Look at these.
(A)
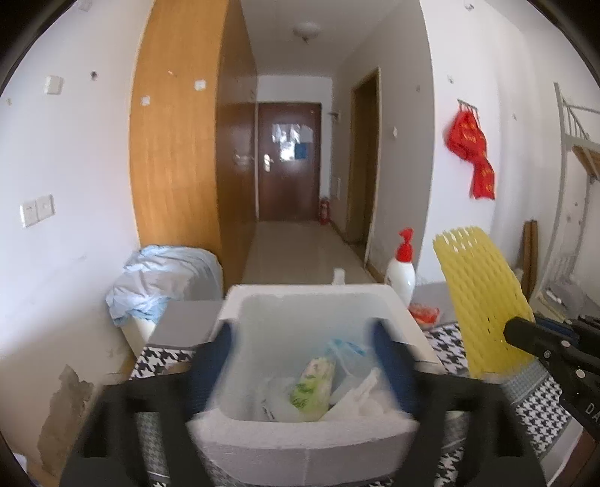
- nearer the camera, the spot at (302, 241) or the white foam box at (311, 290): the white foam box at (311, 290)
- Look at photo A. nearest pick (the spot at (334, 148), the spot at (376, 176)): the spot at (376, 176)
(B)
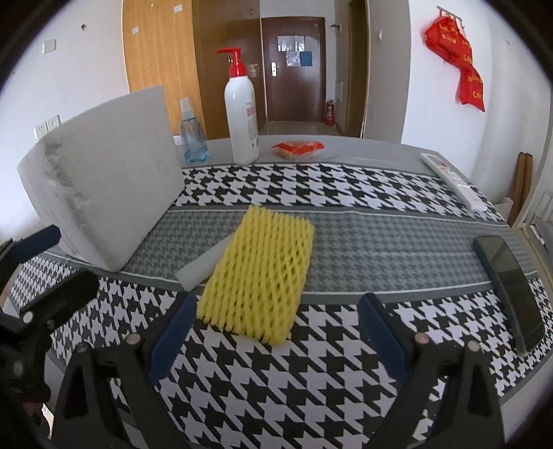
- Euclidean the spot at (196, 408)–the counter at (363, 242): 0.20 m
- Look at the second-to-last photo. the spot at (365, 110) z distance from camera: 2.21 m
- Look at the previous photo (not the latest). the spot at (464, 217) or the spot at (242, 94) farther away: the spot at (242, 94)
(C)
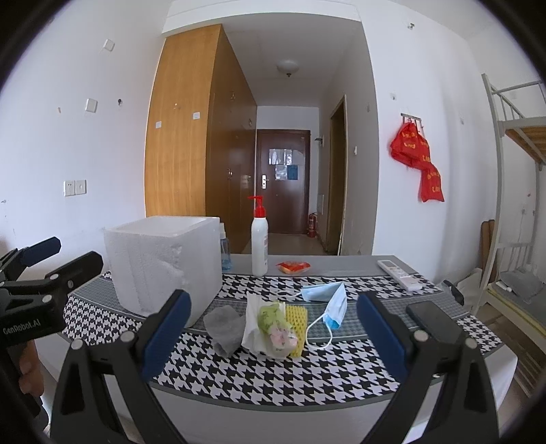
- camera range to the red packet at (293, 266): 0.54 m
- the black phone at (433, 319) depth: 0.28 m
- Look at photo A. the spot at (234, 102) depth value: 1.46 m
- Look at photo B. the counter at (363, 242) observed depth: 0.20 m
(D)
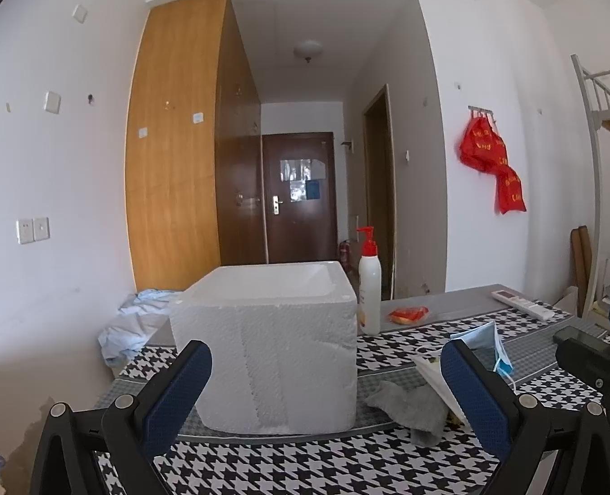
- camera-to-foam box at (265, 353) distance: 0.24 m
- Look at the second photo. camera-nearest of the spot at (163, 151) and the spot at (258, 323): the spot at (258, 323)
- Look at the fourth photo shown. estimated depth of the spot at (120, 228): 1.33 m
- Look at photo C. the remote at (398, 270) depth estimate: 0.50 m
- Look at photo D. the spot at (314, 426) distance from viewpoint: 0.25 m
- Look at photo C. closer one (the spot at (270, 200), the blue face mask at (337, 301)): the blue face mask at (337, 301)
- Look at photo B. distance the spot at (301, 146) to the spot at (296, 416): 0.34 m
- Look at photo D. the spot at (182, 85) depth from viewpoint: 1.31 m
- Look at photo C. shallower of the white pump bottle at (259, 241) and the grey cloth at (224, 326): the grey cloth
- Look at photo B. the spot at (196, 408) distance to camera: 0.10 m
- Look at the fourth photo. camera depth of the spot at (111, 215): 1.24 m
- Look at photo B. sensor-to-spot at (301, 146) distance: 0.32 m
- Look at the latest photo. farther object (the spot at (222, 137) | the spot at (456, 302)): the spot at (222, 137)
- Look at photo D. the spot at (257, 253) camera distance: 3.04 m
